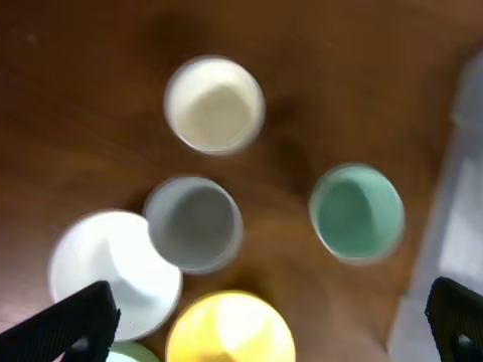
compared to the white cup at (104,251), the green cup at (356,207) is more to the right in this shot.
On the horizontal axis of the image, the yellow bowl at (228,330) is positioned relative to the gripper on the left.
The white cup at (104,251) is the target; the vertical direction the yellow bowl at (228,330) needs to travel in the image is up.
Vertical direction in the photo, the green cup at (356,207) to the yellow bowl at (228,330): down.
